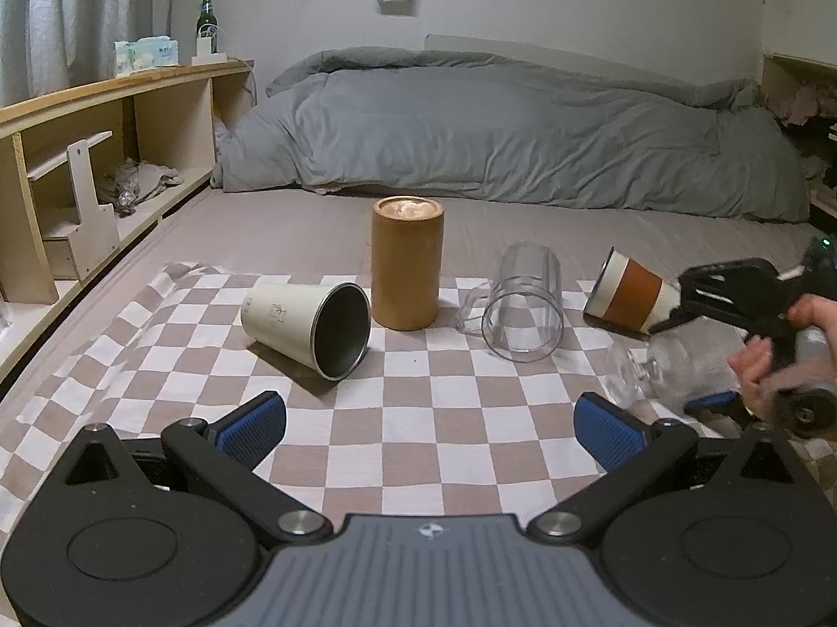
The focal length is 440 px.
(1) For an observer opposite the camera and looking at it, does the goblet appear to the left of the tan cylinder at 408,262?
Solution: yes
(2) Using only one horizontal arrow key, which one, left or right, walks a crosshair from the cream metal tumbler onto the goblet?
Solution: right
